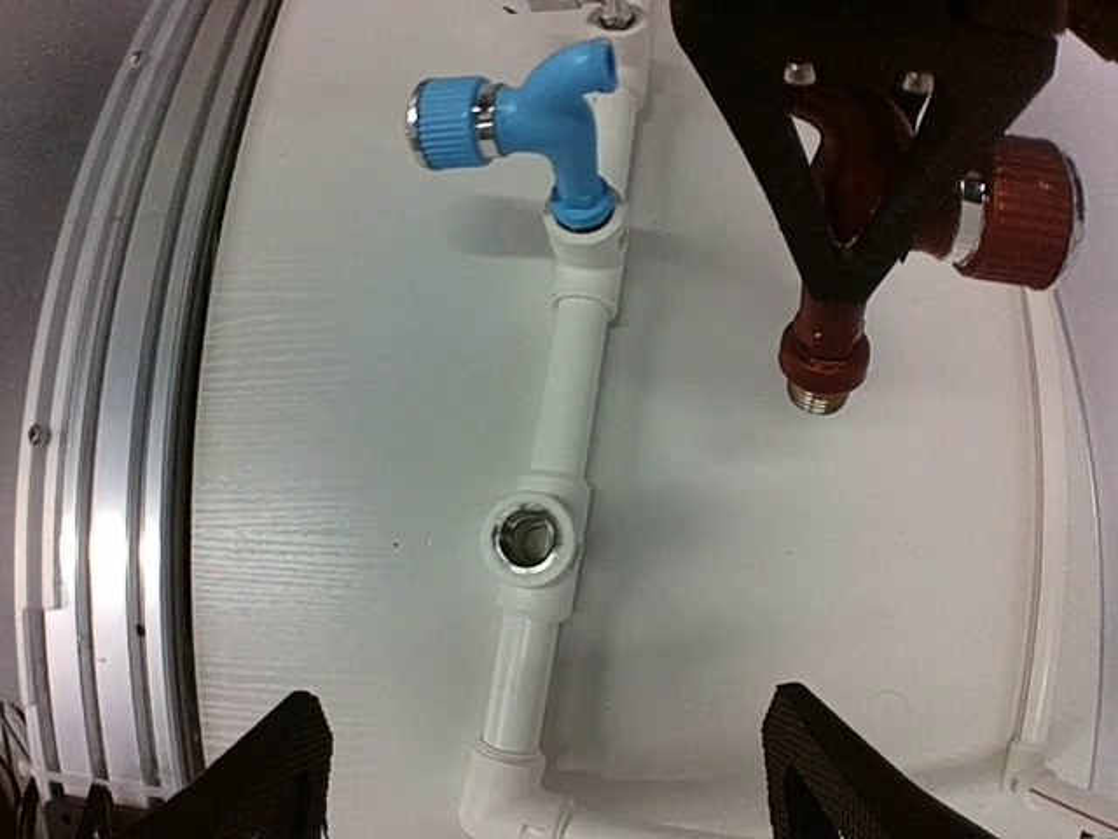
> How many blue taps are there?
Just one.
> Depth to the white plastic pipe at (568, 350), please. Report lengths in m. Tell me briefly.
0.285 meters.
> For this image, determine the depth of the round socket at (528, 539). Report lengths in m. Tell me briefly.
About 0.233 meters from the camera.
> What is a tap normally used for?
It is used to control the flow of water.
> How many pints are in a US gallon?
There are eight pints in a US gallon.
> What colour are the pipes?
White.
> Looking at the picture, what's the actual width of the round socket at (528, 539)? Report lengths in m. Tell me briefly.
0.037 meters wide.
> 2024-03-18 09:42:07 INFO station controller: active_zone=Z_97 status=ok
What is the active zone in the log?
The active zone is Z_97.
